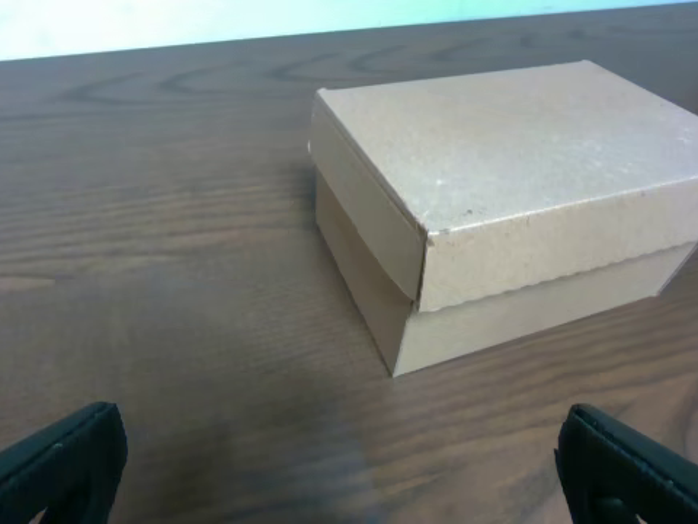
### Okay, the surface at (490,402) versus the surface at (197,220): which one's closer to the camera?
The surface at (490,402) is closest.

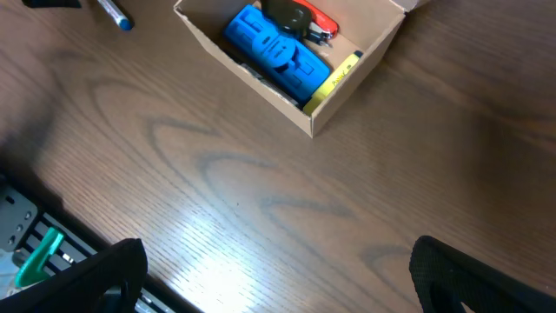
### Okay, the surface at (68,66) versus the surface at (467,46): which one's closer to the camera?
The surface at (467,46) is closest.

